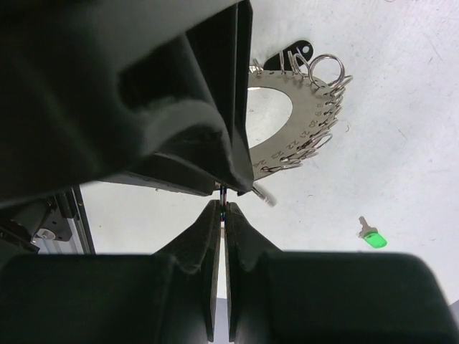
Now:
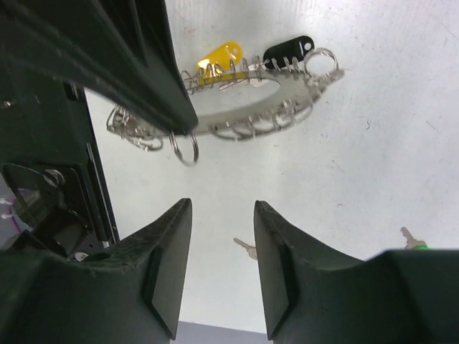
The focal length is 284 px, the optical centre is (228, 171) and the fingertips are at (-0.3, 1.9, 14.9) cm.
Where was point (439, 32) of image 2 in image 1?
[427, 50]
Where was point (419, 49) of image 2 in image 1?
[406, 63]
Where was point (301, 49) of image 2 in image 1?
[299, 53]
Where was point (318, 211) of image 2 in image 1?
[290, 200]
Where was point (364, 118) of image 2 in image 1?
[345, 122]
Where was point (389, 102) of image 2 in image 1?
[370, 109]
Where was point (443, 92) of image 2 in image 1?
[418, 106]
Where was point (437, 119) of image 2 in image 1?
[408, 128]
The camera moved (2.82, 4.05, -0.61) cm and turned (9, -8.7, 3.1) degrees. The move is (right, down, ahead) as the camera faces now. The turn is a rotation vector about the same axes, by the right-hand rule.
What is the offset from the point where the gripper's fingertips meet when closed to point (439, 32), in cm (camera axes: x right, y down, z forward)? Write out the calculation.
In image 1: (427, 50)
Lens distortion: small
Corrected for the turn = (427, 50) rotated by (-9, 8.7, -3.1) degrees = (478, 76)
Disparity in y = 76 - 32 = 44 px
Pixels from centre = 76 - 171 = -95 px
Depth = (focal length * move down - pixels from centre * move ahead) / disparity = (284 * 4.05 - (-95) * (-0.61)) / 44 = (1150.2 - 57.95) / 44 = 1092.25 / 44 = 24.8 cm
Right of the camera ~ 18.8 cm
Down from the camera ~ -12.3 cm
Offset = (right, down, depth) - fingertips = (18.8, -12.3, 24.8) - (-0.3, 1.9, 14.9) = (19.1, -14.2, 9.9) cm
If I closed now, would that point be between the fingertips? no
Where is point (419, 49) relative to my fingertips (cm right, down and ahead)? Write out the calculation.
In image 1: (406, 63)
Lens distortion: small
Corrected for the turn = (406, 63) rotated by (-9, 8.7, -3.1) degrees = (456, 92)
Disparity in y = 92 - 49 = 43 px
Pixels from centre = 92 - 171 = -79 px
Depth = (focal length * move down - pixels from centre * move ahead) / disparity = (284 * 4.05 - (-79) * (-0.61)) / 43 = (1150.2 - 48.19) / 43 = 1102.01 / 43 = 25.6 cm
Right of the camera ~ 17.6 cm
Down from the camera ~ -11.2 cm
Offset = (right, down, depth) - fingertips = (17.6, -11.2, 25.6) - (-0.3, 1.9, 14.9) = (17.9, -13.1, 10.7) cm
If I closed now, would that point be between the fingertips? no
